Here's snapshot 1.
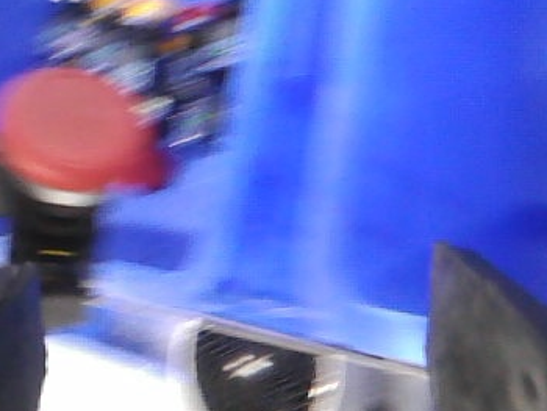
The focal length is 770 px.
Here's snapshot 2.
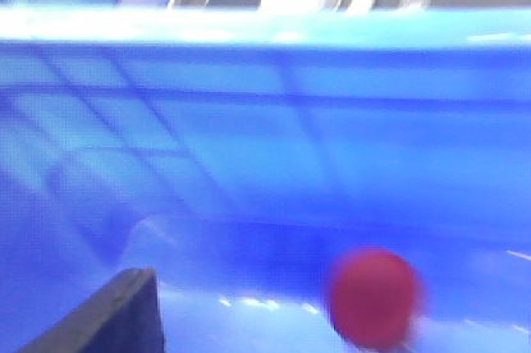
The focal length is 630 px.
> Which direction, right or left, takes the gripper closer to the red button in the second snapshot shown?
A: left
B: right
B
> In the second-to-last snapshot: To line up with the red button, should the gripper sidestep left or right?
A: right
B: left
B
